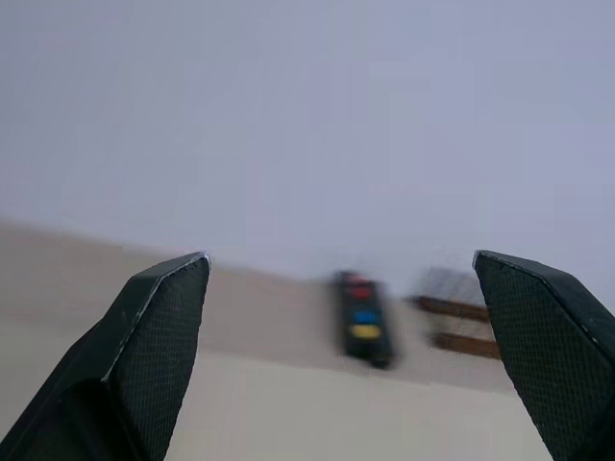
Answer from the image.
(1) How far does point 163,359 sit from point 375,307 in mm? Answer in a sentence.
Solution: The real-world distance between point 375,307 and point 163,359 is approximately 557 mm.
(2) Which one's nearer, point 552,325 or point 375,307? Answer in a sentence.
Solution: Of point 552,325 and point 375,307, the camera is closer to point 552,325.
(3) Guess how far point 163,359 is from the lens. Use mm. Answer in a sentence.
Solution: Seen from the camera, point 163,359 lies at a depth of 73 mm.
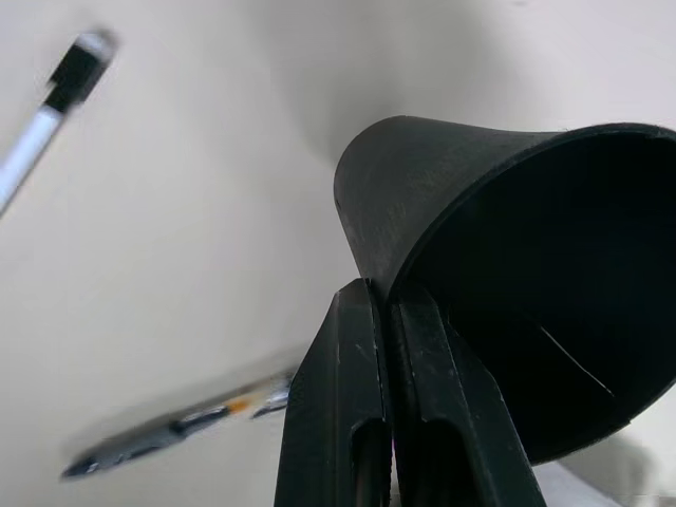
(4) How far does point 99,438 sit from point 301,111 in mm? Answer in a sentence.
Solution: The real-world distance between point 301,111 and point 99,438 is approximately 186 mm.
(5) Guess how far point 99,438 is from the lens. Use mm. Answer in a sentence.
Solution: Seen from the camera, point 99,438 lies at a depth of 195 mm.
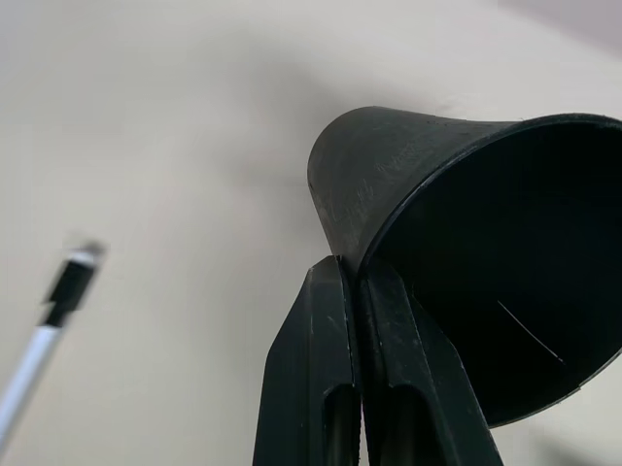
(6) How far does point 403,301 sit from point 97,323 in mm? Answer in a sentence.
Solution: The real-world distance between point 97,323 and point 403,301 is approximately 176 mm.
(7) Guess how far point 97,323 is from the lens. Use mm. Answer in a sentence.
Solution: Seen from the camera, point 97,323 lies at a depth of 190 mm.
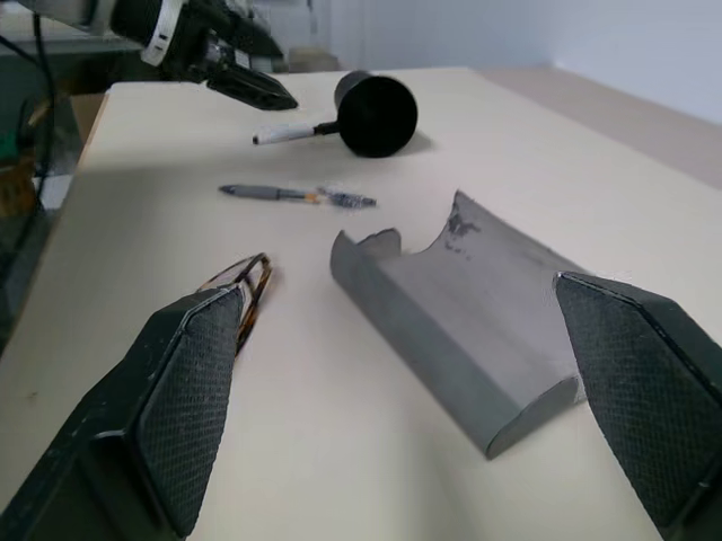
(8) How far does point 599,139 sit from point 482,443 in mm? Answer in a sentence.
Solution: The real-world distance between point 482,443 and point 599,139 is approximately 467 mm.
(9) Guess how far point 637,311 is from the lens. Use mm. Answer in a sentence.
Solution: Seen from the camera, point 637,311 lies at a depth of 73 mm.
